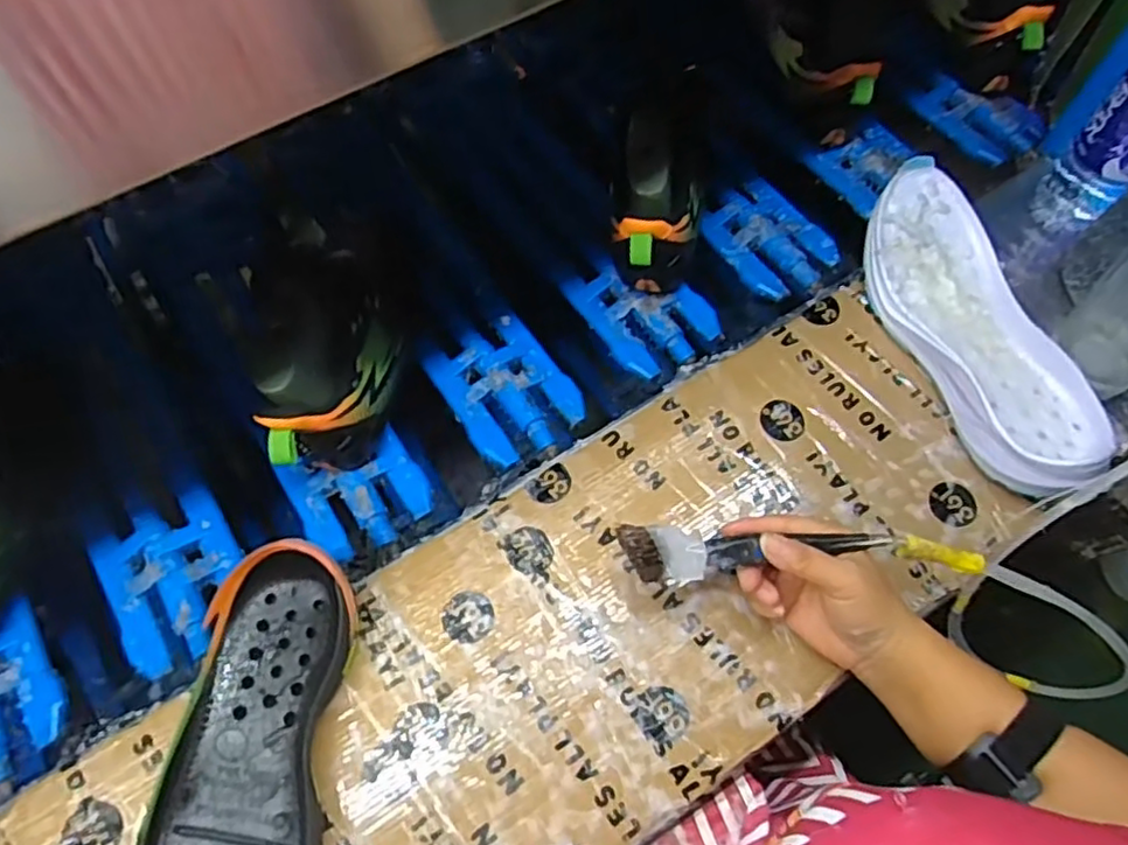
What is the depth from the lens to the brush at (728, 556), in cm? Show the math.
Edges: (626, 556), (983, 556)
True span parallel to the image plane ~ 22.0 cm
Span in pixels = 983 - 626 = 357 px
Focal length ~ 740 px
Depth = focal length * true span / span in pixels = 740 * 22.0 / 357 = 45.6 cm
